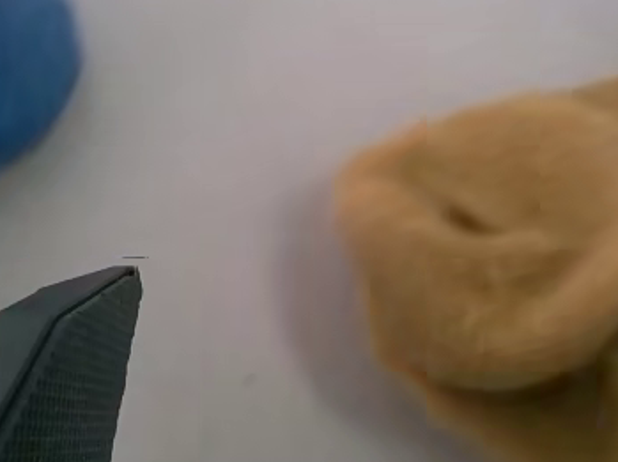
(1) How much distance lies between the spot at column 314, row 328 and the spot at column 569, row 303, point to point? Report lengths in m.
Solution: 0.047 metres
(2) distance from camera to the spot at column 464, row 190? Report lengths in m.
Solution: 0.119 metres
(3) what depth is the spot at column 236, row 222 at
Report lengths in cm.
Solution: 14.0 centimetres
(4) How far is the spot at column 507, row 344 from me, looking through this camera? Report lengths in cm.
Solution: 9.9 centimetres
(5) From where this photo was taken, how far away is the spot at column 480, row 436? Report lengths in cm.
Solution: 10.9 centimetres
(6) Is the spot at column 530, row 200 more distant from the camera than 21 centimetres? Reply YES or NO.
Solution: NO
